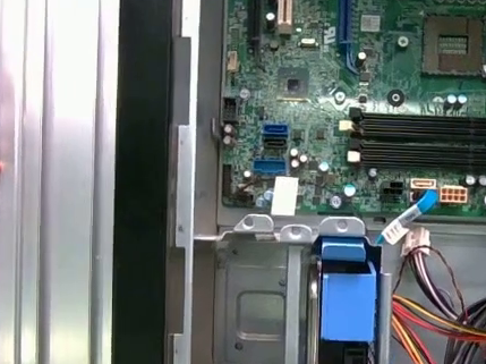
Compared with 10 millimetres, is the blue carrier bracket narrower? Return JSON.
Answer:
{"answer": false}
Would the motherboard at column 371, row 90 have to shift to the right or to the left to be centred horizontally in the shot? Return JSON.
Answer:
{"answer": "left"}
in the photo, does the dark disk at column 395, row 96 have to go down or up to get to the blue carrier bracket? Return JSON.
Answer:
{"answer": "down"}
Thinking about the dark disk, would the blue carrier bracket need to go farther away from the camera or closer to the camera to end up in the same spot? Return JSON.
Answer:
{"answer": "farther"}
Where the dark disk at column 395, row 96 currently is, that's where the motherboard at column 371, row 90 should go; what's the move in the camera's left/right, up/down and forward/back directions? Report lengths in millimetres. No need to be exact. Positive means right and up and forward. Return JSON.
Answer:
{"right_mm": 17, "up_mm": -5, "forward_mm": -1}
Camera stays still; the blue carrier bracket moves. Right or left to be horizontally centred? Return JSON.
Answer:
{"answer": "left"}
